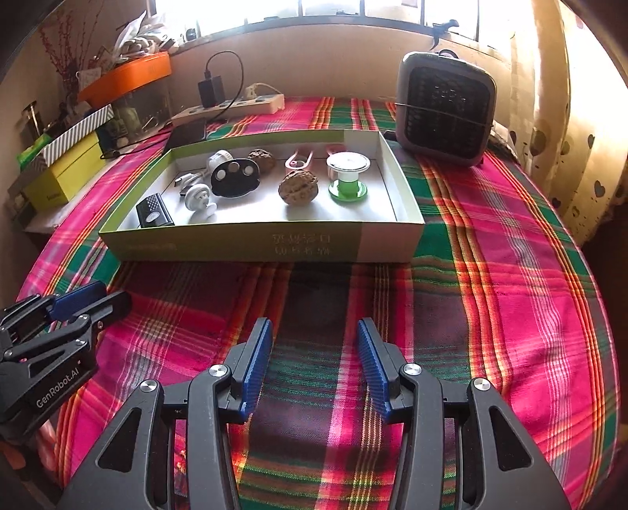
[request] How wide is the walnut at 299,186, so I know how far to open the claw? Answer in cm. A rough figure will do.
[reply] 3 centimeters
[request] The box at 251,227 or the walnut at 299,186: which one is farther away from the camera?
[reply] the walnut
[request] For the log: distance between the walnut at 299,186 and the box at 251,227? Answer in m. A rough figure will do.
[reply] 0.06 meters
